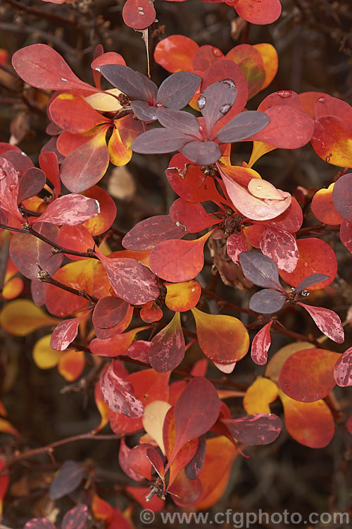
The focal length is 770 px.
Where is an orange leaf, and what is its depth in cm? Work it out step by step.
Location: (221, 337)
Edge pixels: (191, 311), (243, 355)
Span in the image = √((243 − 191)² + (355 − 311)²) = 68 px
True span ≈ 2.1 cm
Distance from the camera = focal length × true span ÷ span in the image = 770 × 2.1 ÷ 68 = 23.8 cm
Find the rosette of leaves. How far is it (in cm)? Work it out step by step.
Location: (201, 129)
Edge pixels: (132, 149), (265, 113)
Span in the image = √((265 − 132)² + (149 − 113)²) = 138 px
True span ≈ 3.6 cm
Distance from the camera = focal length × true span ÷ span in the image = 770 × 3.6 ÷ 138 = 20.1 cm
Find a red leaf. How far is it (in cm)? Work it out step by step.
Location: (194, 412)
Edge pixels: (167, 467), (208, 380)
Span in the image = √((208 − 167)² + (467 − 380)²) = 96 px
True span ≈ 2.9 cm
Distance from the camera = focal length × true span ÷ span in the image = 770 × 2.9 ÷ 96 = 23.3 cm
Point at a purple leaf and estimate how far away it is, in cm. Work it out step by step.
Location: (152, 233)
Edge pixels: (122, 242), (183, 226)
Span in the image = √((183 − 122)² + (242 − 226)²) = 63 px
True span ≈ 1.8 cm
Distance from the camera = focal length × true span ÷ span in the image = 770 × 1.8 ÷ 63 = 22.0 cm
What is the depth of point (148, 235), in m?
0.22
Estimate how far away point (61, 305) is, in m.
0.25
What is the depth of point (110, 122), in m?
0.23
